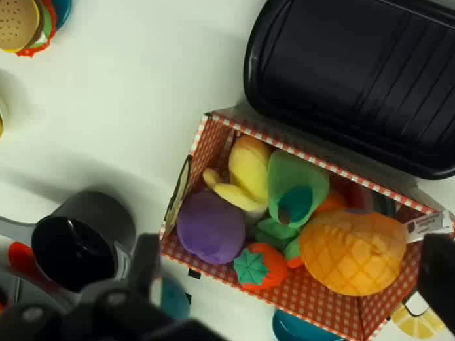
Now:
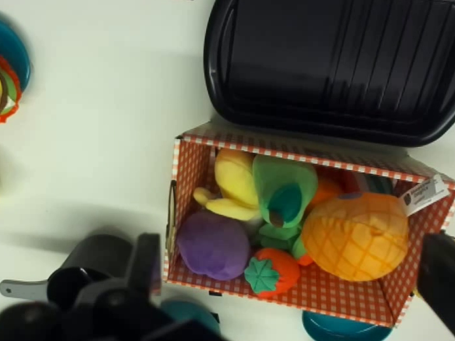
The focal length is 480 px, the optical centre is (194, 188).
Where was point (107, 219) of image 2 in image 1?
[107, 178]
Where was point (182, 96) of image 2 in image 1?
[215, 75]
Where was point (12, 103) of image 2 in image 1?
[44, 39]
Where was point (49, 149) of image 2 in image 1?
[68, 95]
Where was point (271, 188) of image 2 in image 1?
[285, 186]
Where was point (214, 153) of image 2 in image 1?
[231, 138]
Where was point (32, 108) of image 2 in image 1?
[61, 49]
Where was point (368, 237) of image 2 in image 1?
[367, 255]
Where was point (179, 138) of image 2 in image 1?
[208, 115]
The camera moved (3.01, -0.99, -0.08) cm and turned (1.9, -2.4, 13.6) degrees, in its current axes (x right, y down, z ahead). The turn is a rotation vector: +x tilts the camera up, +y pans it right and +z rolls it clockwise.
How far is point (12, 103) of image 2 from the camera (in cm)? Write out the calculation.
Match in image 1: (44, 39)
Lens distortion: small
Without the rotation = (44, 39) rotated by (-1.9, 2.4, -13.6) degrees = (39, 94)
Disparity in x = 39 - 12 = 27 px
Pixels from centre = 39 - 194 = -155 px
Depth = (focal length · move right - pixels from centre · move ahead) / disparity = (480 · 3.01 - (-155) · (-0.08)) / 27 = (1444.8 - 12.4) / 27 = 1432.4 / 27 = 53.1 cm
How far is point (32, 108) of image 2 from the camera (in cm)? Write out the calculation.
Match in image 1: (61, 49)
Lens distortion: small
Without the rotation = (61, 49) rotated by (-1.9, 2.4, -13.6) degrees = (57, 99)
Disparity in x = 57 - 32 = 25 px
Pixels from centre = 57 - 194 = -137 px
Depth = (focal length · move right - pixels from centre · move ahead) / disparity = (480 · 3.01 - (-137) · (-0.08)) / 25 = (1444.8 - 10.96) / 25 = 1433.84 / 25 = 57.4 cm
